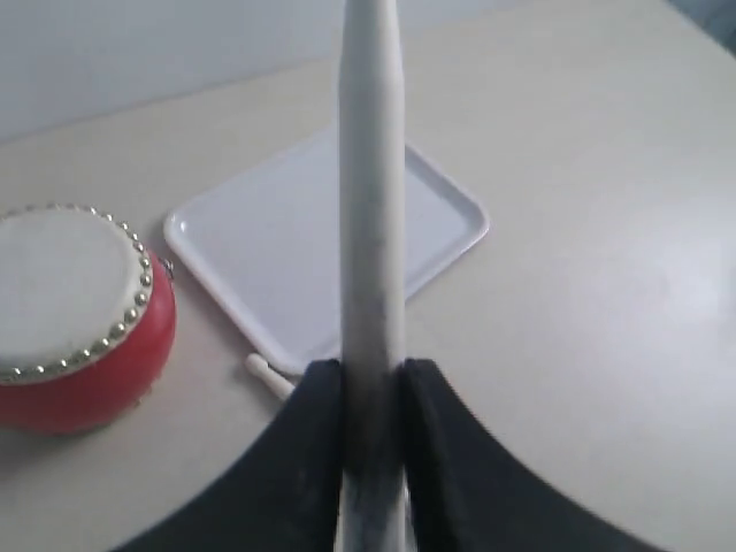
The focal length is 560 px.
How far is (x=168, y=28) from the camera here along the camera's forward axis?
1.744 feet

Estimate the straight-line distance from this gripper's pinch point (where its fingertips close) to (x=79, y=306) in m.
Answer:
0.274

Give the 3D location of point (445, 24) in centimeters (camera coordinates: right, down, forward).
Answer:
(10.3, -29.3, 73.9)

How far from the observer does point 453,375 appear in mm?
461

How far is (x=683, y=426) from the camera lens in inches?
18.31

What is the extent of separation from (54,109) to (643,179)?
60.6 cm

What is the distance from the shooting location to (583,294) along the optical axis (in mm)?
527

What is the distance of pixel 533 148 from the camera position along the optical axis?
633 millimetres

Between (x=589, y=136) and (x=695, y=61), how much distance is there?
0.857 ft

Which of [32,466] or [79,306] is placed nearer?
[79,306]

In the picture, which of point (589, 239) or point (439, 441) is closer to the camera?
point (439, 441)

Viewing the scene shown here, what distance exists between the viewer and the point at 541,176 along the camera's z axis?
609mm

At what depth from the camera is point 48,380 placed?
0.320 m

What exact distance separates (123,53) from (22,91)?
92mm

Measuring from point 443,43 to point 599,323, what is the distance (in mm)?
407

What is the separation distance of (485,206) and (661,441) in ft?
0.839

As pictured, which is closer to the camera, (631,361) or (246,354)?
(246,354)

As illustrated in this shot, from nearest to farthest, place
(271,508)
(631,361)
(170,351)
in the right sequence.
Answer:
(271,508) < (170,351) < (631,361)

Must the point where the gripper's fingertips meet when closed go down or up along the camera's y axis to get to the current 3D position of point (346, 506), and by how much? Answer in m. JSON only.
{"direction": "down", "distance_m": 0.018}

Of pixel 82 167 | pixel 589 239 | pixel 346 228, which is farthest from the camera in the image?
pixel 589 239

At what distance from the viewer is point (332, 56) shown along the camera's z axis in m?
0.671

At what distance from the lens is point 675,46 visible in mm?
796

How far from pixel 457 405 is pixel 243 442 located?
0.347 metres

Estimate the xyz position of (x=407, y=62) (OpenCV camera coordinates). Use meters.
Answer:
(0.051, -0.228, 0.689)

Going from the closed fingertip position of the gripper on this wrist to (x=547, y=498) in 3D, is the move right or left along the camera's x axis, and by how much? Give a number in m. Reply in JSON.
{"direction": "right", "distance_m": 0.020}

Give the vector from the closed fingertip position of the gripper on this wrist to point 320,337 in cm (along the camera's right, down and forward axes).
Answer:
(-3.9, 3.9, 34.0)

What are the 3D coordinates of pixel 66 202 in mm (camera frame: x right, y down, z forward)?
(-264, -42, 503)
